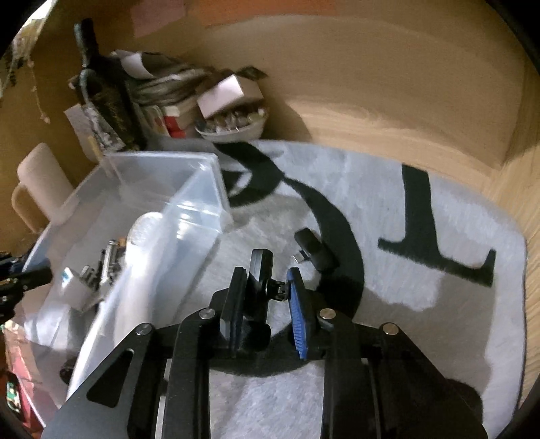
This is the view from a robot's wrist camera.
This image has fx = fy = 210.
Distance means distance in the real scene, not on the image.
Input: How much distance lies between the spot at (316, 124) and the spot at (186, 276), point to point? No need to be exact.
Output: 28 cm
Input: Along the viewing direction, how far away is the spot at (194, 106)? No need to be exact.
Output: 26 cm
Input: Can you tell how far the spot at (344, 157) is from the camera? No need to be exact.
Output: 25 cm
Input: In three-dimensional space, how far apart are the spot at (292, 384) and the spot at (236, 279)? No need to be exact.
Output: 9 cm
